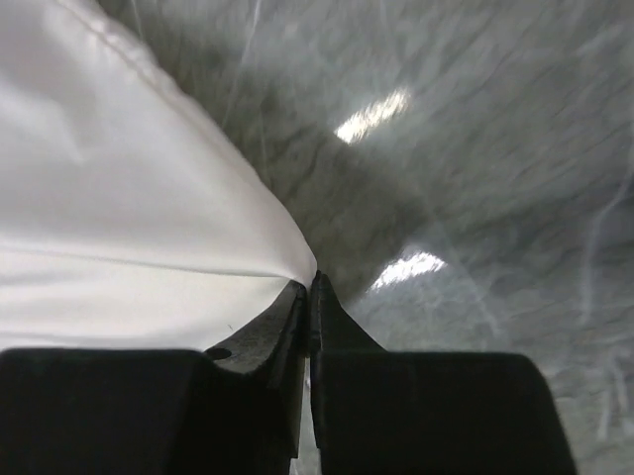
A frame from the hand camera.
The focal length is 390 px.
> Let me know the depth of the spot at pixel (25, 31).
around 221 mm
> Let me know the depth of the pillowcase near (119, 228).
around 234 mm
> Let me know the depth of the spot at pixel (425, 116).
around 160 mm
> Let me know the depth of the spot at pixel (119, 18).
around 221 mm
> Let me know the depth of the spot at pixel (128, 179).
around 227 mm
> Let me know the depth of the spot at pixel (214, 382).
around 38 mm
